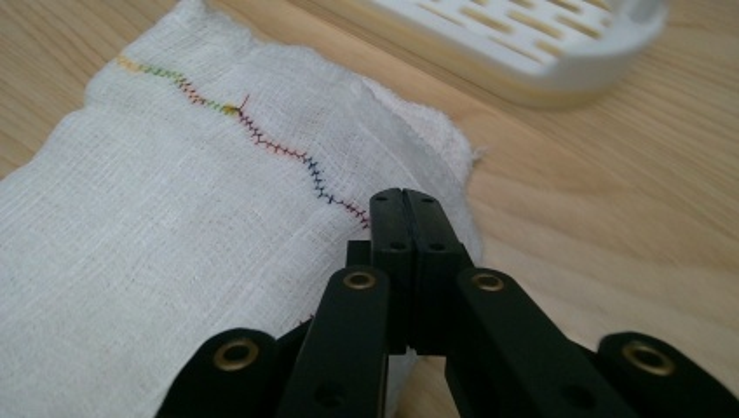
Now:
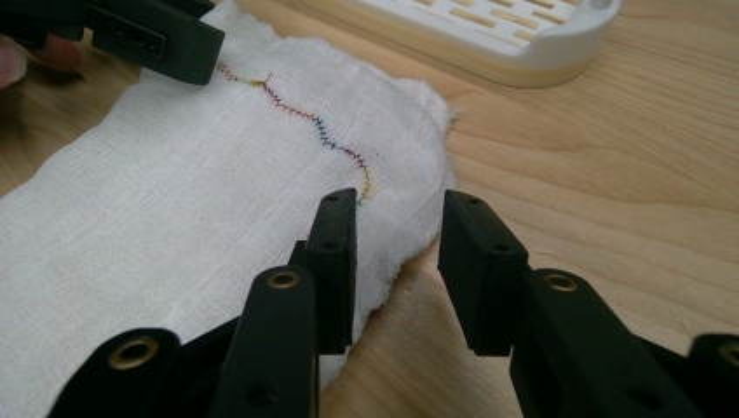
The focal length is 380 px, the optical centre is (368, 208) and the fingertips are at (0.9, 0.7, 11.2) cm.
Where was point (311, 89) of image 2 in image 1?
[300, 120]
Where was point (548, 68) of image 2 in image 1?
[573, 90]
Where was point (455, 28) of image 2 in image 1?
[467, 35]
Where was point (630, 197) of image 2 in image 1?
[659, 256]
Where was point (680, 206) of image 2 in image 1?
[716, 270]
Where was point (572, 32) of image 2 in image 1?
[608, 52]
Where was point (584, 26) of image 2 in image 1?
[622, 46]
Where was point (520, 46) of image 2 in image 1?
[542, 62]
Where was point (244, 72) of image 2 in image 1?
[214, 92]
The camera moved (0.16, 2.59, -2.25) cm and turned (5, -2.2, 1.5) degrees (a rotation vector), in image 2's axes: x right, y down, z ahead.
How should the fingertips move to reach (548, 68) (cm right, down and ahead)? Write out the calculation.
Match in image 1: (573, 90)
Lens distortion: small
Without the rotation = (573, 90) rotated by (-5, 2.2, -1.5) degrees = (584, 118)
Parallax in y = 118 − 68 = 50 px
Pixels from centre = 118 − 208 = -90 px
Depth = (focal length × move down − pixels from centre × move ahead) ÷ parallax = (380 × 2.59 − (-90) × (-2.25)) ÷ 50 = (984.2 − 202.5) ÷ 50 = 781.7 ÷ 50 = 15.6 cm
Right of the camera = (x − centre x) × depth ÷ focal length = (548 − 368) × 15.6 ÷ 380 = 7.4 cm
Down from the camera = (y − centre y) × depth ÷ focal length = (68 − 208) × 15.6 ÷ 380 = -5.7 cm
From the fingertips = (right, down, depth) − fingertips = (7.4, -5.7, 15.6) − (0.9, 0.7, 11.2) = (6.5, -6.4, 4.4) cm
Is that point where the fingertips would close? no
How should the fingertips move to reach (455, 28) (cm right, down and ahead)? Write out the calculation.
Match in image 1: (467, 35)
Lens distortion: small
Without the rotation = (467, 35) rotated by (-5, 2.2, -1.5) degrees = (475, 69)
Parallax in y = 69 − 28 = 41 px
Pixels from centre = 69 − 208 = -139 px
Depth = (focal length × move down − pixels from centre × move ahead) ÷ parallax = (380 × 2.59 − (-139) × (-2.25)) ÷ 41 = (984.2 − 312.75) ÷ 41 = 671.45 ÷ 41 = 16.4 cm
Right of the camera = (x − centre x) × depth ÷ focal length = (455 − 368) × 16.4 ÷ 380 = 3.8 cm
Down from the camera = (y − centre y) × depth ÷ focal length = (28 − 208) × 16.4 ÷ 380 = -7.8 cm
From the fingertips = (right, down, depth) − fingertips = (3.8, -7.8, 16.4) − (0.9, 0.7, 11.2) = (2.9, -8.5, 5.2) cm
Is that point where the fingertips would close? no
